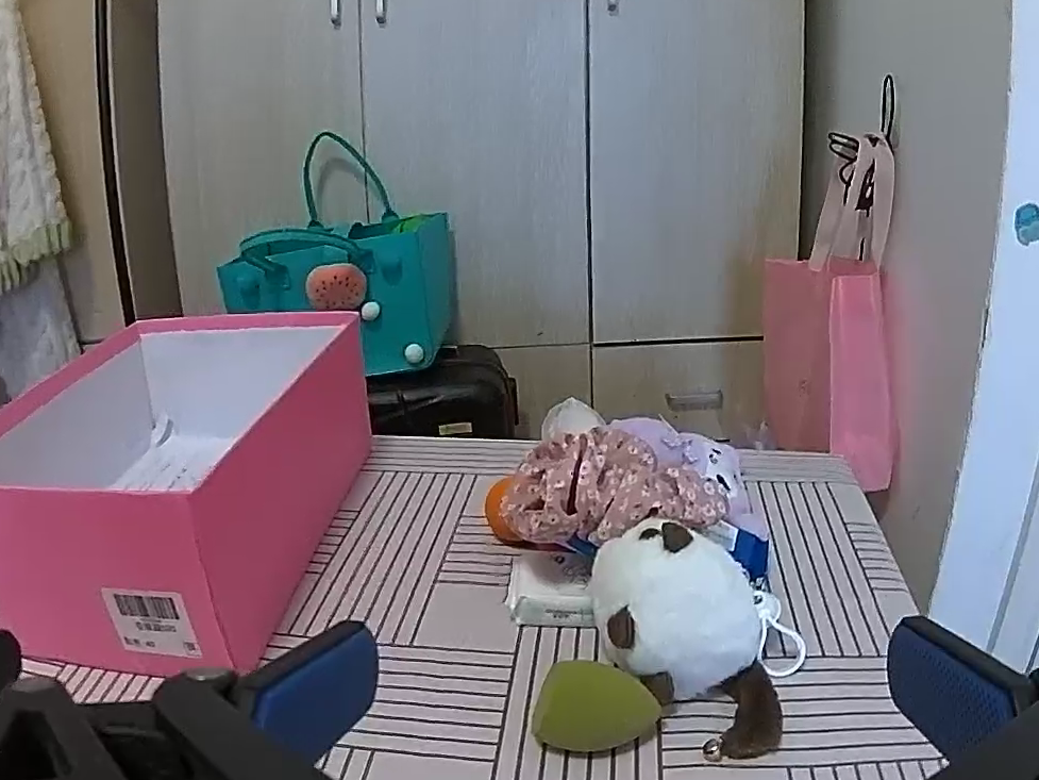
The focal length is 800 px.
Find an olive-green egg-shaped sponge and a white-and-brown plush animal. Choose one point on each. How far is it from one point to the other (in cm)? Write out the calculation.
Olive-green egg-shaped sponge: at (588, 706), depth ≈ 32.7 cm
White-and-brown plush animal: at (675, 618), depth ≈ 33.6 cm
Offset across the image ≈ 5.2 cm
Depth offset = 33.6 - 32.7 = 0.9 cm
Straight-line distance = √(offset across the image² + depth offset²) = √(5.2² + 0.9²) = 5.3 cm
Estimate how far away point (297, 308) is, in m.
1.03
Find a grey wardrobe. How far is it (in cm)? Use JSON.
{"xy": [480, 33], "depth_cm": 108.7}
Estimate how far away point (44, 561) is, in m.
0.32
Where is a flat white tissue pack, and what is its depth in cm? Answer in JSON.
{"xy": [546, 594], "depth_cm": 40.8}
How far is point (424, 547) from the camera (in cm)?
48.3
